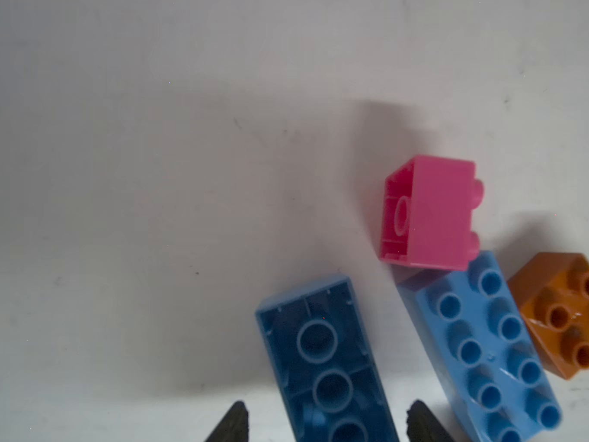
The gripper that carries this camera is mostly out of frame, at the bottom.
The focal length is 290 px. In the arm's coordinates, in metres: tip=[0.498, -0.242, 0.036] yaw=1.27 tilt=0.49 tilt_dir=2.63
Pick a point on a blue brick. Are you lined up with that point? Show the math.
Blue brick: at (309, 321)
Going straight down, the gripper lands at: (325, 418)
Offset right in the picture ≈ -0.005 m
Offset up in the picture ≈ 0.029 m
Picture right, in the arm's axes = (cos(yaw), sin(yaw)) = (cos(1.27), sin(1.27)) = (0.296, 0.955)
Picture up, in the arm's axes = (-sin(yaw), cos(yaw)) = (-0.955, 0.296)
Move = offset right × picture right + offset up × picture up = -0.005 × (0.296, 0.955) + 0.029 × (-0.955, 0.296) = (-0.029, 0.004) m
Goal = tip + move = (0.498, -0.242) + (-0.029, 0.004) = (0.469, -0.238) m
Length of the move = √((-0.029)² + 0.004²) = 0.029 m
Lined up (within 0.02 m)? 0.029 ≥ 0.02, so no
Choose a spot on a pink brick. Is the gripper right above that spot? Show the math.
Pink brick: at (433, 189)
Going straight down, the gripper lands at: (325, 418)
Offset right in the picture ≈ 0.033 m
Offset up in the picture ≈ 0.067 m
Picture right, in the arm's axes = (cos(yaw), sin(yaw)) = (cos(1.27), sin(1.27)) = (0.296, 0.955)
Picture up, in the arm's axes = (-sin(yaw), cos(yaw)) = (-0.955, 0.296)
Move = offset right × picture right + offset up × picture up = 0.033 × (0.296, 0.955) + 0.067 × (-0.955, 0.296) = (-0.054, 0.051) m
Goal = tip + move = (0.498, -0.242) + (-0.054, 0.051) = (0.444, -0.191) m
Length of the move = √((-0.054)² + 0.051²) = 0.074 m
Lined up (within 0.02 m)? 0.074 ≥ 0.02, so no
